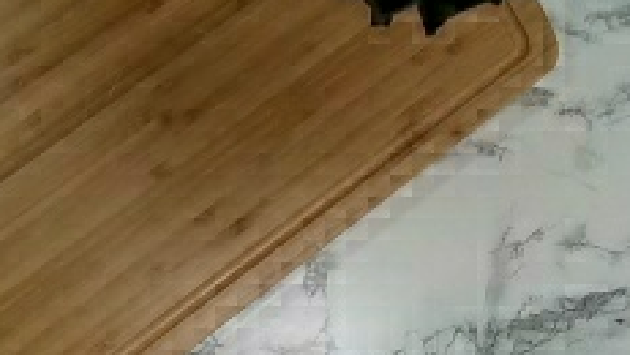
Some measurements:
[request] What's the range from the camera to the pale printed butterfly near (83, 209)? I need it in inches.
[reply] No pale printed butterfly in this image
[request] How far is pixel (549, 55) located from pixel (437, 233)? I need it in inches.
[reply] 4.7
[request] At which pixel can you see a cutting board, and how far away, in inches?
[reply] (121, 146), 18.2 inches
